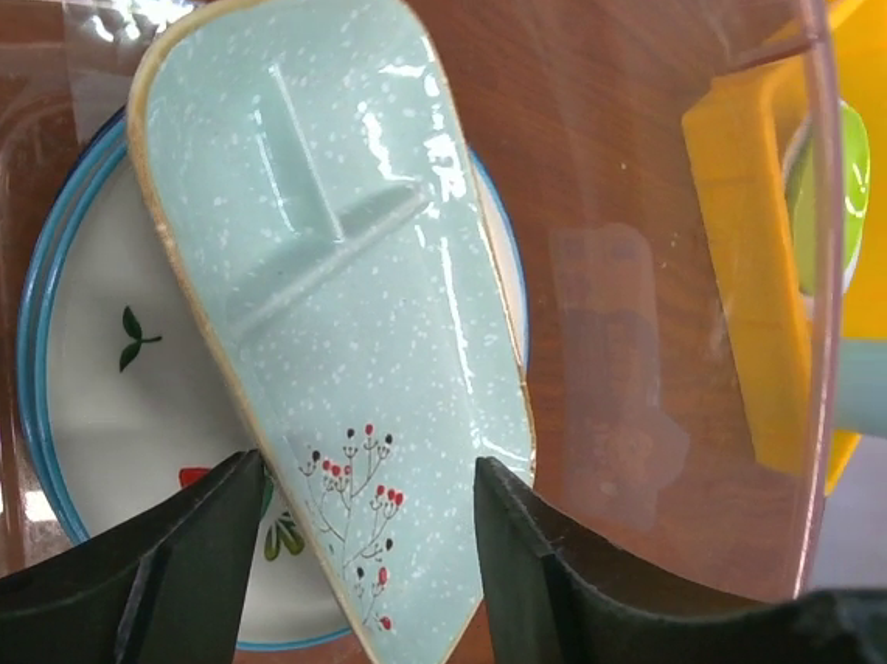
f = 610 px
If this photo were rotated 90 degrees clockwise, would the pale mint dish at pixel <302, 159> end up nearer the top or bottom?
Top.
Imagine wiping the image blank with a sideways stroke beginning at the right border. Does the blue-rimmed plate at pixel <129, 415> vanish ahead of the centre point?
No.
